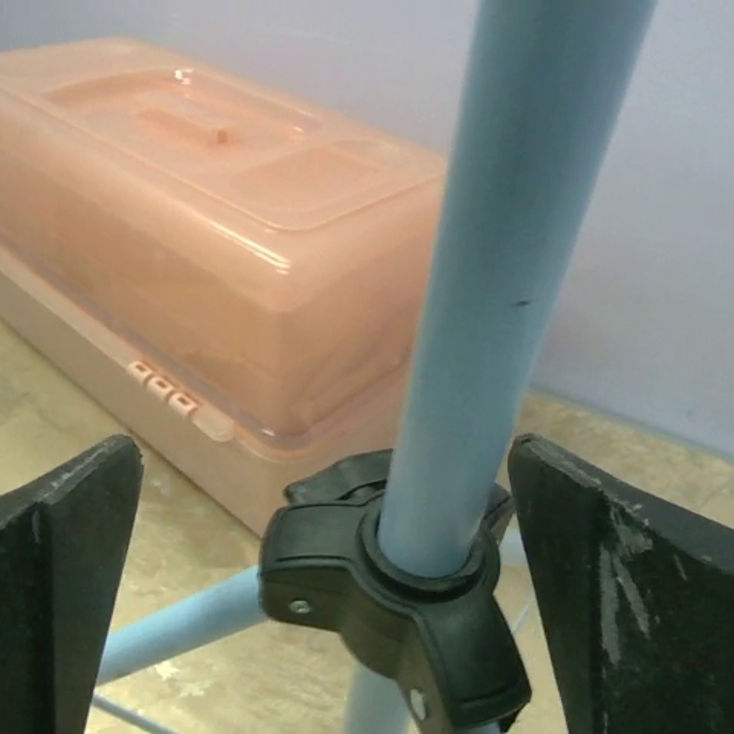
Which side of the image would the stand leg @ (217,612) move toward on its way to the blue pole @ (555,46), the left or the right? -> right
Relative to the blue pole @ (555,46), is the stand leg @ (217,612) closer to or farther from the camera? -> farther
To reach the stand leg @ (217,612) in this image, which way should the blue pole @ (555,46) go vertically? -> down
